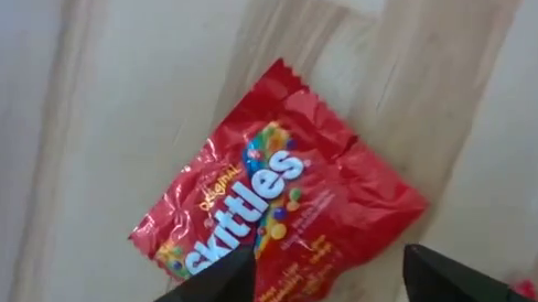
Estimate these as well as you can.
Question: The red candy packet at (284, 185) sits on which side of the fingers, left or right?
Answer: Pretty sure it's left.

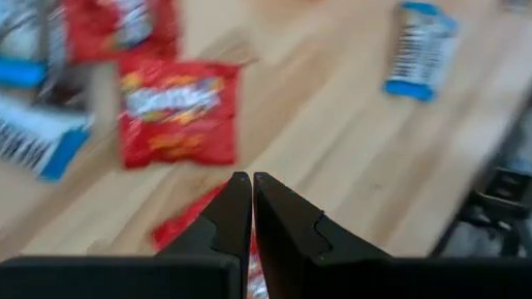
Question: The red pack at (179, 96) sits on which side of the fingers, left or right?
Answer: Pretty sure it's left.

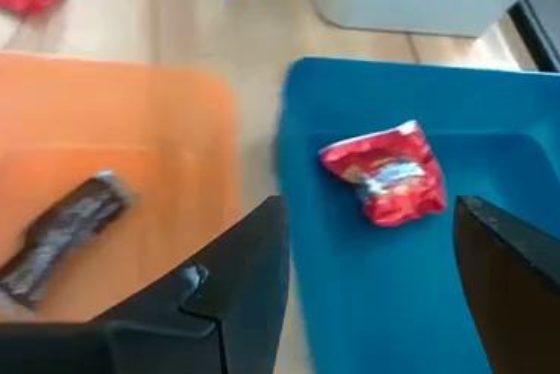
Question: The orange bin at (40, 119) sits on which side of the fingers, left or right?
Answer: Pretty sure it's left.

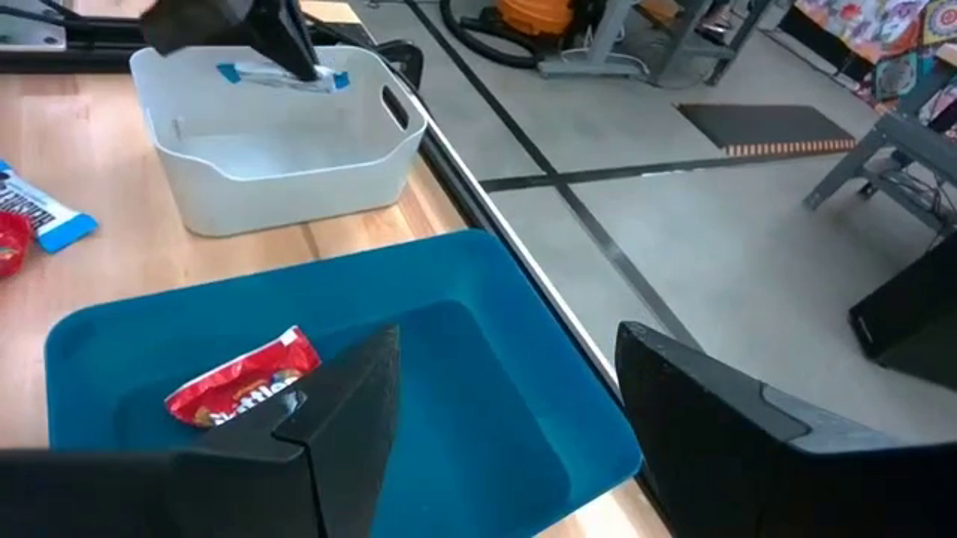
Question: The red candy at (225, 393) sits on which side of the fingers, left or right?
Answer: Pretty sure it's left.

